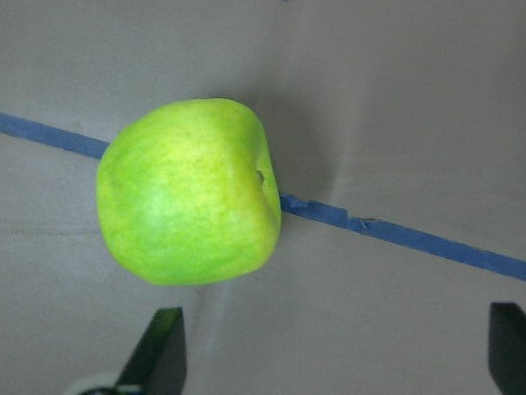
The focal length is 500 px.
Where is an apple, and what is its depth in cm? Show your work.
Position in the image: (188, 198)
Opposite edges: (168, 104), (204, 283)
Apparent size = √((204 - 168)² + (283 - 104)²) = 183 px
Actual size ≈ 7.2 cm
Depth = focal length × actual size / apparent size = 500 × 7.2 / 183 = 19.7 cm
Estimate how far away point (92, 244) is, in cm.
26.4
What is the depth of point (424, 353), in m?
0.264
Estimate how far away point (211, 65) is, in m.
0.254
